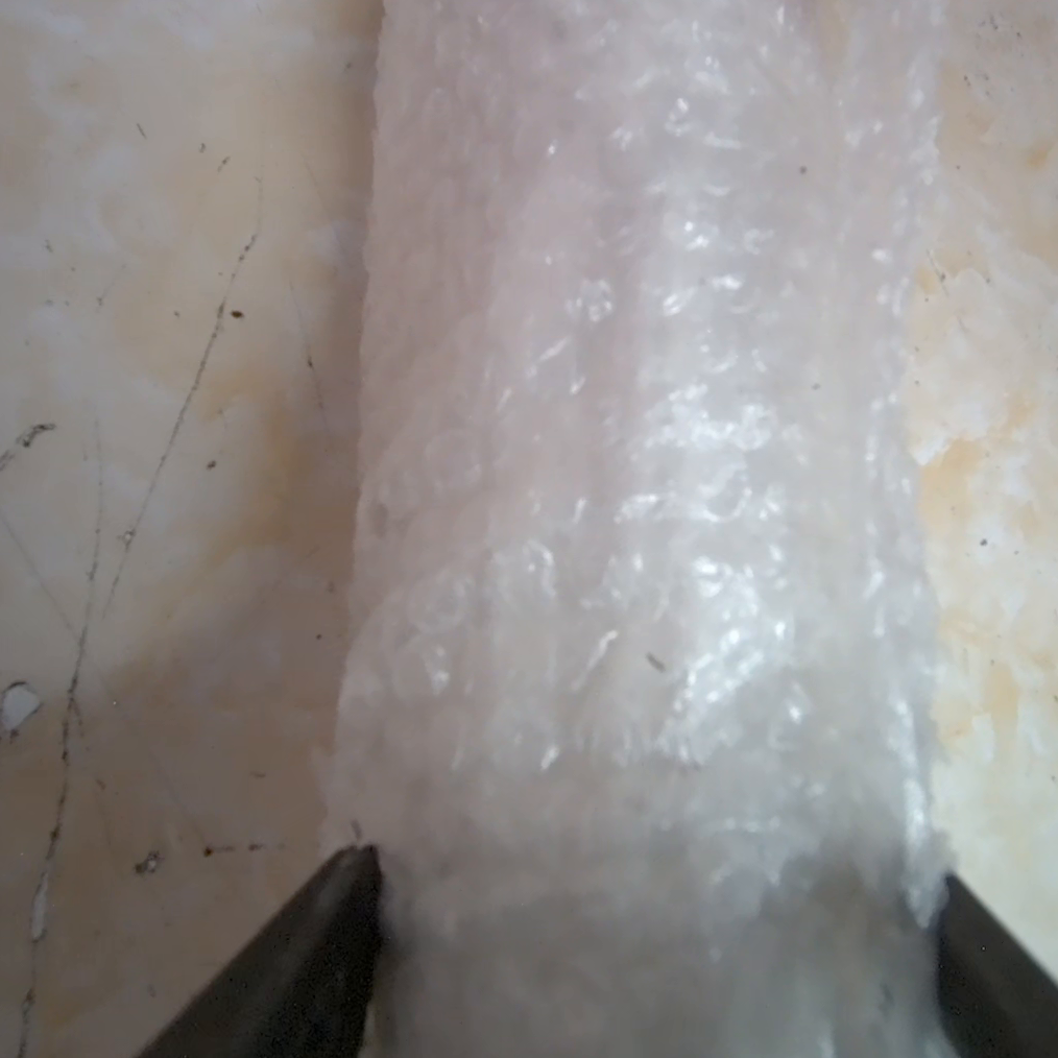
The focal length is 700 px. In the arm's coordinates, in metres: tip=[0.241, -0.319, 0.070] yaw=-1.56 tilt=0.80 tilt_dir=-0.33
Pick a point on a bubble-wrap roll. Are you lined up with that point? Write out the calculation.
Bubble-wrap roll: pixel (643, 355)
Spot straight below the gripper: (530, 816)
Gap right in the picture: about -0.005 m (measured in the arm's xy plane; from this camera angle, the point appears right of the landing spot)
Gap up in the picture: about 0.061 m
Picture right, in the arm's axes = (cos(yaw), sin(yaw)) = (cos(-1.56), sin(-1.56)) = (0.011, -1.000)
Picture up, in the arm's axes = (-sin(yaw), cos(yaw)) = (1.000, 0.011)
Move = gap right * picture right + gap up * picture up = -0.005 * (0.011, -1.000) + 0.061 * (1.000, 0.011) = (0.061, 0.006) m
Goal = tip + move = (0.241, -0.319) + (0.061, 0.006) = (0.302, -0.313) m
Distance to move = sqrt(0.061^2 + 0.006^2) = 0.061 m
Lined up (within 0.02 m)? 0.061 >= 0.02, so no
